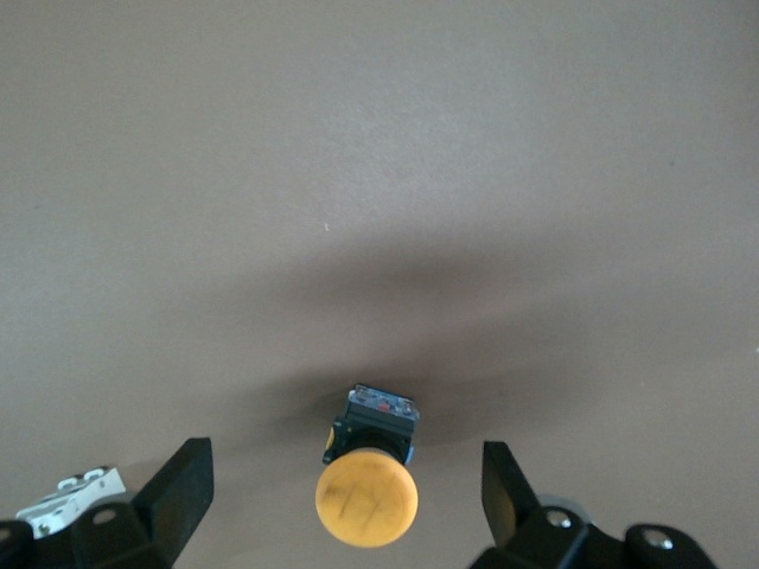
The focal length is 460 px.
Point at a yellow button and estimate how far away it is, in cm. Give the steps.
Location: (368, 498)
Opposite edges: (318, 483), (415, 515)
Apparent size = sqrt((415 - 318)^2 + (515 - 483)^2) = 102 px
True size ≈ 3.8 cm
Depth = focal length * true size / apparent size = 460 * 3.8 / 102 = 17.1 cm
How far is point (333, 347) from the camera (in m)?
0.243
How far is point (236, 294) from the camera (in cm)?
24.1
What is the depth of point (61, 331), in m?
0.249
